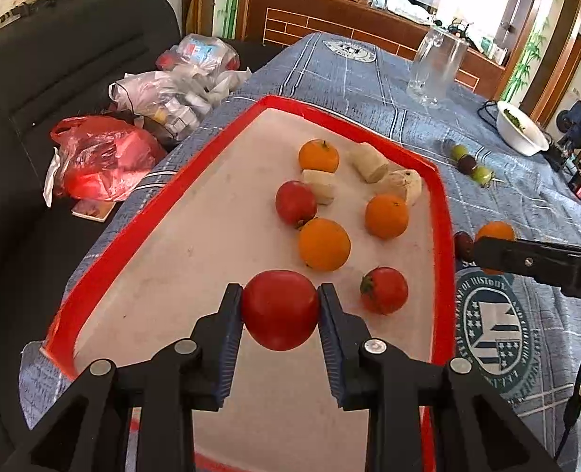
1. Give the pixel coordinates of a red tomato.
(280, 311)
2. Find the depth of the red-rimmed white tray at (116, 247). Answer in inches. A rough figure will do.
The red-rimmed white tray at (116, 247) sits about 5 inches away.
